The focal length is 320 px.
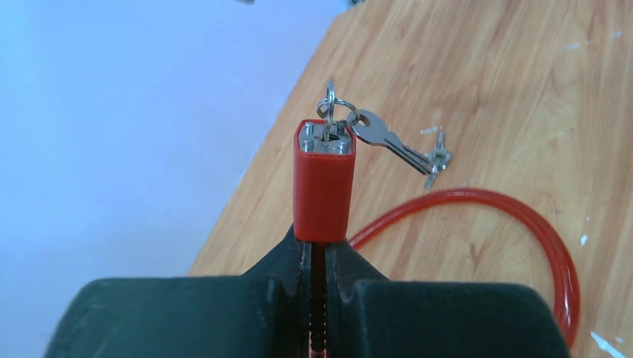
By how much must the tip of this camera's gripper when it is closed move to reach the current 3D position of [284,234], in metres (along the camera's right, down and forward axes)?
(-0.053, 0.055, 0.305)

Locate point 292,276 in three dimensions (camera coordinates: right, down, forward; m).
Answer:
(-0.007, 0.023, 0.079)

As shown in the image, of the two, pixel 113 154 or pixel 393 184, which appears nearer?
pixel 393 184

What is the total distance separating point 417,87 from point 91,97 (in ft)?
1.62

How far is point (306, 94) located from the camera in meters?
0.66

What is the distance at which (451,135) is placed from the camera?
1.106ft

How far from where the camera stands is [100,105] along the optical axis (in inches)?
20.04

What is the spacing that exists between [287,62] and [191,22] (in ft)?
0.68

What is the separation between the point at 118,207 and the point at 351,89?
43.6 cm

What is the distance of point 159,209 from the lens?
1.879ft

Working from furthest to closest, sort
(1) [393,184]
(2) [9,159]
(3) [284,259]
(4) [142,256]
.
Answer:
(4) [142,256] > (2) [9,159] > (1) [393,184] > (3) [284,259]

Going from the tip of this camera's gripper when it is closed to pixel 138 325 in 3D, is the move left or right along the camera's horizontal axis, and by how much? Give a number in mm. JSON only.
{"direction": "left", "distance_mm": 17}

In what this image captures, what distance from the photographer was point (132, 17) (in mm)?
527

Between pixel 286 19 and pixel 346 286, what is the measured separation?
74.3 cm

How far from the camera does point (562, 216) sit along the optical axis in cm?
22.6

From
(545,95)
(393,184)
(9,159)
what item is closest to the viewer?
(545,95)

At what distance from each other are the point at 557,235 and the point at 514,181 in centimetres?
6.0

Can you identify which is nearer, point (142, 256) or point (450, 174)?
point (450, 174)

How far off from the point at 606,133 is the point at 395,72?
0.942 feet

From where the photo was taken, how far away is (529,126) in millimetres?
280

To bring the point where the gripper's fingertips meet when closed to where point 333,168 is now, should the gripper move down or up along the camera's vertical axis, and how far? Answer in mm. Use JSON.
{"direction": "up", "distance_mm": 22}

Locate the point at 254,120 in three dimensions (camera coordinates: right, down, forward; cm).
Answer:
(-14.2, -12.9, 67.4)

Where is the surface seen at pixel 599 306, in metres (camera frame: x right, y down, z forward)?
(0.164, 0.074, 0.189)

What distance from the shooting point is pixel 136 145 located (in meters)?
0.54

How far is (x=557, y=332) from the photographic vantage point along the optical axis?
32 mm

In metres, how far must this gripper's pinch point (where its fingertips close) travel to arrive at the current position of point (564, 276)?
0.17

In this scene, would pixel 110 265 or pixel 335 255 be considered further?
pixel 110 265
